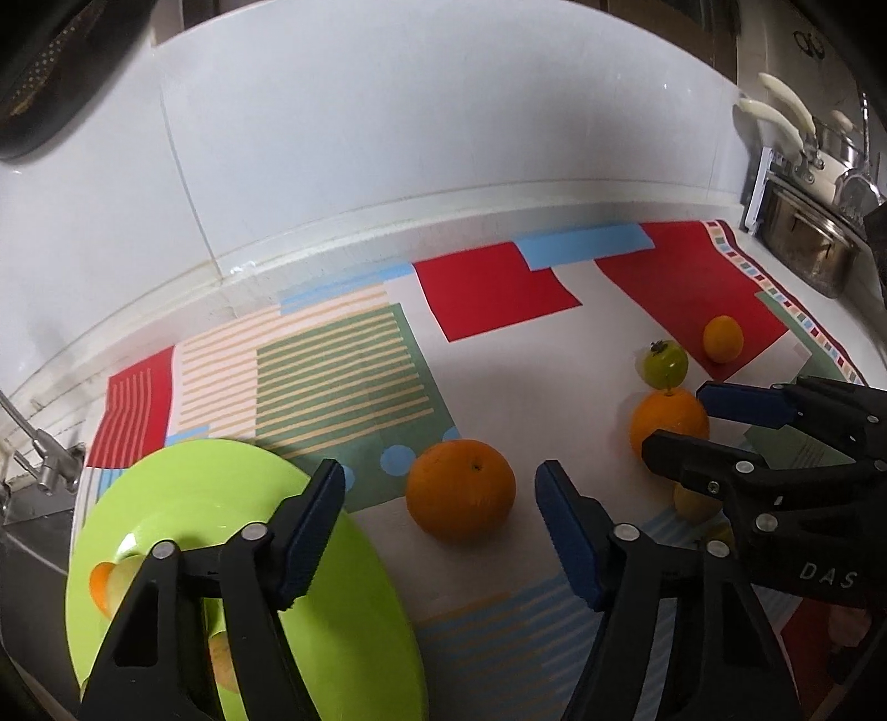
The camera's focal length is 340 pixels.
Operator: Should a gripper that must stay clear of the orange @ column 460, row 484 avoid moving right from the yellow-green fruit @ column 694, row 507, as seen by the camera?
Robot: no
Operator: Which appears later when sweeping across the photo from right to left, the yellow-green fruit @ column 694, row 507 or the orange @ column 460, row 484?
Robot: the orange
